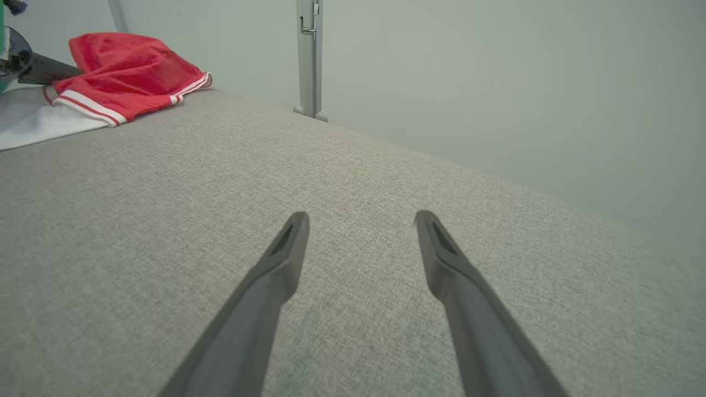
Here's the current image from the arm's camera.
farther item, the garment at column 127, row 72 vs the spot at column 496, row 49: spot at column 496, row 49
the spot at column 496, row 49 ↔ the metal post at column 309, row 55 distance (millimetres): 412
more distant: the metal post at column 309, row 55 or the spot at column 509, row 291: metal post at column 309, row 55
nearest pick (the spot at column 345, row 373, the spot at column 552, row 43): spot at column 345, row 373
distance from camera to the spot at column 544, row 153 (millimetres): 480
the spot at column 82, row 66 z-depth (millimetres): 361
